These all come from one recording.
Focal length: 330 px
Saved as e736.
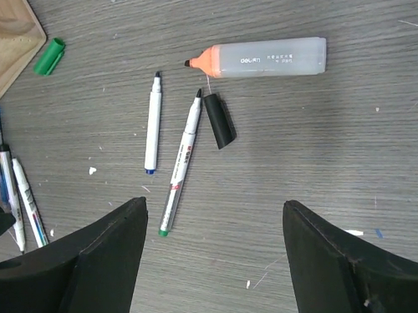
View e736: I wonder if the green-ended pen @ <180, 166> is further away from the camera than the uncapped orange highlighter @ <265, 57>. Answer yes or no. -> Yes
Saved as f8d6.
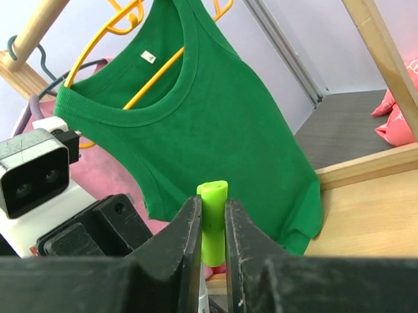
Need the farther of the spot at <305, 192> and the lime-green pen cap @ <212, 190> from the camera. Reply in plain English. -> Looks like the spot at <305, 192>.
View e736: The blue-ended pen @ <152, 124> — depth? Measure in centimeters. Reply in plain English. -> About 27.9 cm.
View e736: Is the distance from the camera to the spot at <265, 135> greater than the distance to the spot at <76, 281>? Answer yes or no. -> Yes
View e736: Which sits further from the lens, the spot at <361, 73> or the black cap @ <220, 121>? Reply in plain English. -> My answer is the black cap @ <220, 121>.
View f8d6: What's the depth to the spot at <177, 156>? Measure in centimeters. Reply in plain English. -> It's roughly 46.9 cm from the lens.
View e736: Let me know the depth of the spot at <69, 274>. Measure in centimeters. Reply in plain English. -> Approximately 7.4 cm.
